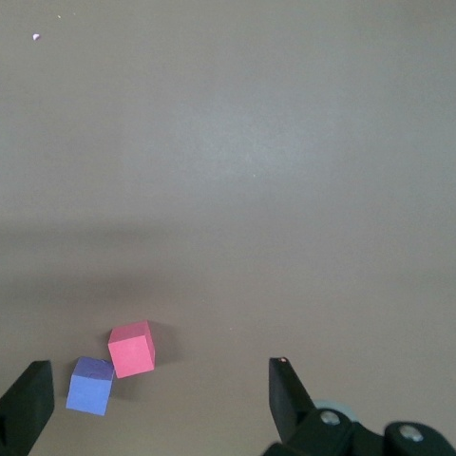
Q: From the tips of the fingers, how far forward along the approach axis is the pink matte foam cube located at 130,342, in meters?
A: 0.381 m
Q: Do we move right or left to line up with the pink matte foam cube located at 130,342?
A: left
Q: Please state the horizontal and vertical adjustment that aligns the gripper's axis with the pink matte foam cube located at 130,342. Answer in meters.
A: left 0.071 m and down 0.158 m
